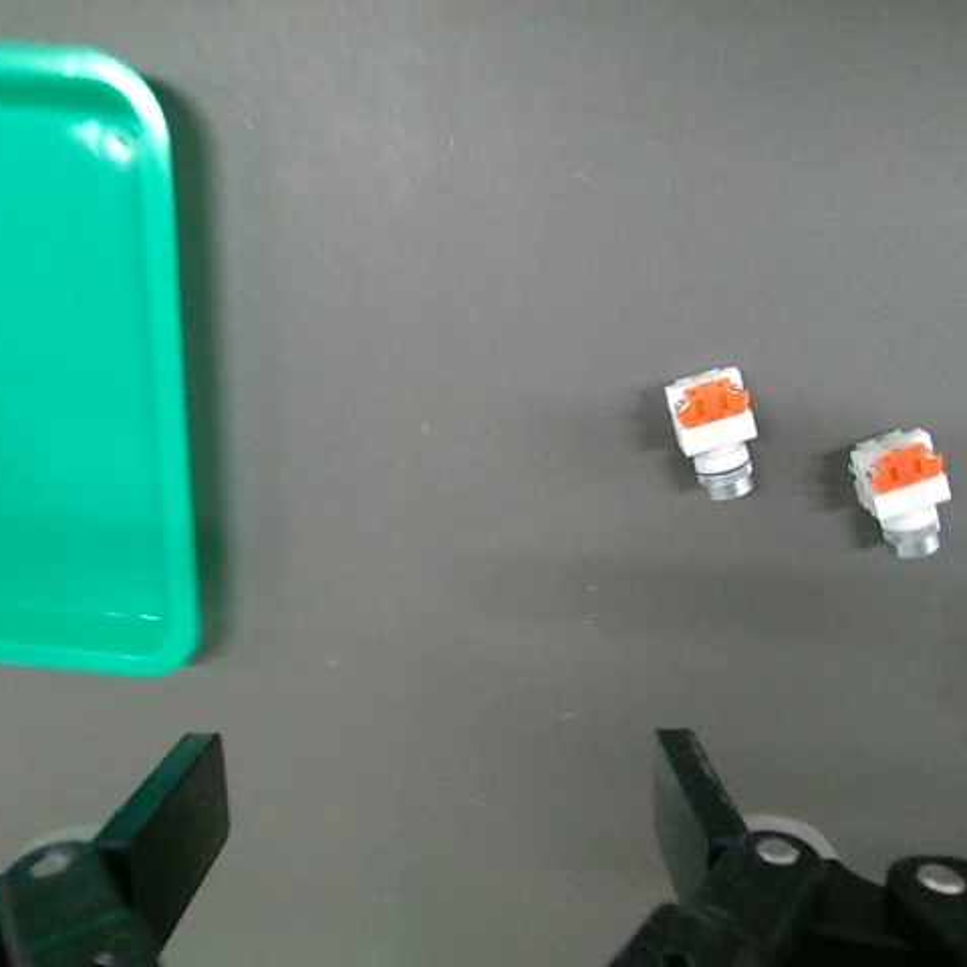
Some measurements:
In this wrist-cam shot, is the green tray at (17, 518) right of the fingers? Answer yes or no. no
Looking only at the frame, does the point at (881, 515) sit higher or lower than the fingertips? The point at (881, 515) is higher in the frame.
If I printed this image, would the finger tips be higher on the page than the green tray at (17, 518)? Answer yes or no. No.
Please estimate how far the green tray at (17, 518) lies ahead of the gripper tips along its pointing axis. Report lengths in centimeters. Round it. Looks like 30 cm.
